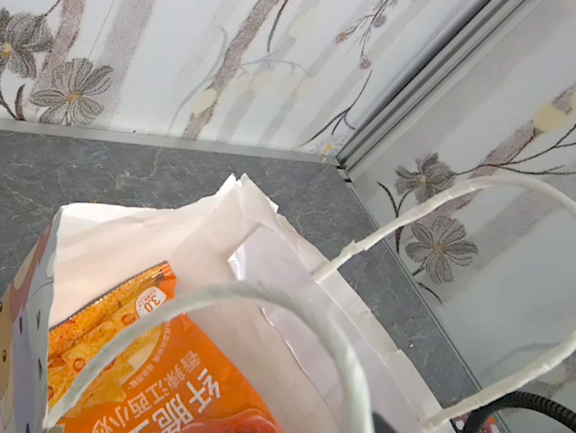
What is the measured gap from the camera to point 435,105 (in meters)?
0.955

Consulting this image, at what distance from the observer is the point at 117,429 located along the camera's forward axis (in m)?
0.244

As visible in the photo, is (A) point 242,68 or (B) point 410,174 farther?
(B) point 410,174

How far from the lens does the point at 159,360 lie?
0.269 meters

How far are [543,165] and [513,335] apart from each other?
241 mm

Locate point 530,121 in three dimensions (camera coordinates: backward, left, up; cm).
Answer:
(-87.5, -34.2, 14.0)

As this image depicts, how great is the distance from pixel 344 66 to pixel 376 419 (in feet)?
2.585

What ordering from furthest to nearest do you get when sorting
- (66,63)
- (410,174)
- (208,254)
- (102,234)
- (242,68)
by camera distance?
1. (410,174)
2. (242,68)
3. (66,63)
4. (208,254)
5. (102,234)

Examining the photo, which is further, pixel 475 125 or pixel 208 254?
pixel 475 125

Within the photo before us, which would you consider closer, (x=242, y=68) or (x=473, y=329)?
(x=242, y=68)

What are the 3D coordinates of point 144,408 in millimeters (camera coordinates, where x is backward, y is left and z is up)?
(-252, 71, -88)

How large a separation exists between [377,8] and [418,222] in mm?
366

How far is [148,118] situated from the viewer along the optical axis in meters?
0.684

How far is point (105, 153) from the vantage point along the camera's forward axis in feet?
1.956

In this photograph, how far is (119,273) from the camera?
25.8 centimetres

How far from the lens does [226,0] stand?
60.3 centimetres

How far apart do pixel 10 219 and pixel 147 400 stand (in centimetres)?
29.3

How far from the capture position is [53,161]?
20.86 inches

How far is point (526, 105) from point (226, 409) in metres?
0.766

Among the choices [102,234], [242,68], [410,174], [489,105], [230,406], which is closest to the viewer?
[102,234]

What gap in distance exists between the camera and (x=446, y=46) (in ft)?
3.009

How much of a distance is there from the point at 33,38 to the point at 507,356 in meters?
0.809

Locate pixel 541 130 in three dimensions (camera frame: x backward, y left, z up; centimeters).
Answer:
(-86.6, -35.2, 12.6)
